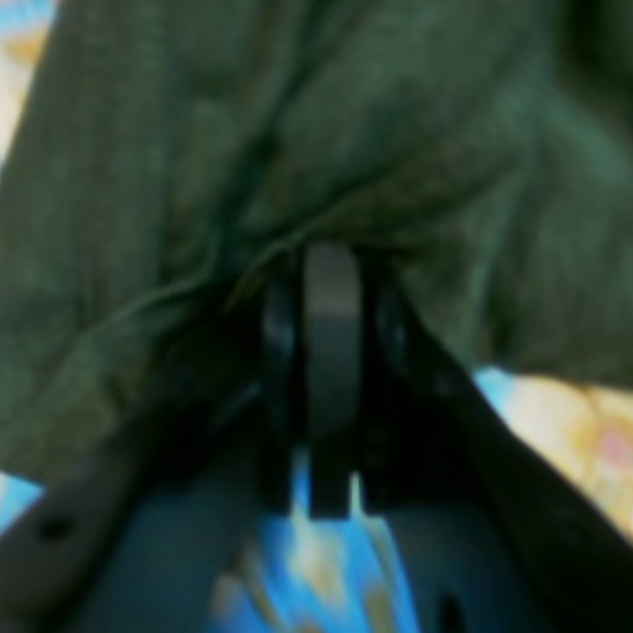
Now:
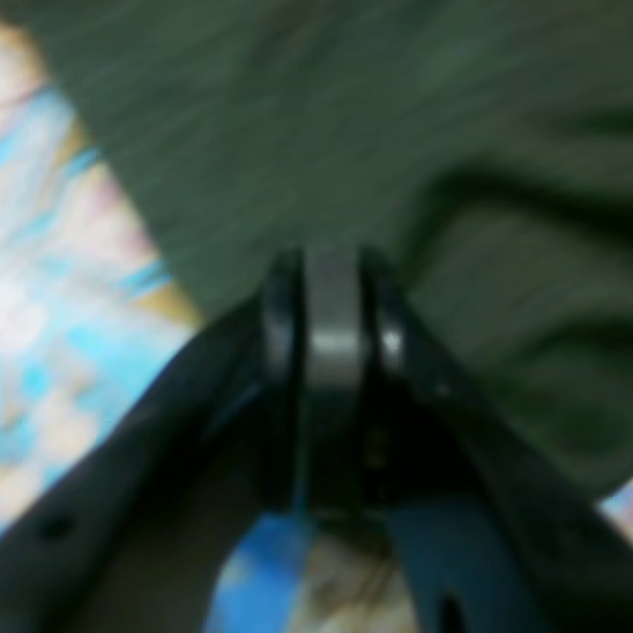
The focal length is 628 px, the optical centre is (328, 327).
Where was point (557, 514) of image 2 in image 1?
on the gripper
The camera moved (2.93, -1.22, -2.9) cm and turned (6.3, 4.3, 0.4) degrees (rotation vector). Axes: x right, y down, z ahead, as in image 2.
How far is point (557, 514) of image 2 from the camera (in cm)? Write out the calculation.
Match in image 1: it moves with the camera, so can't triangulate
Depth ≈ 6.5 cm
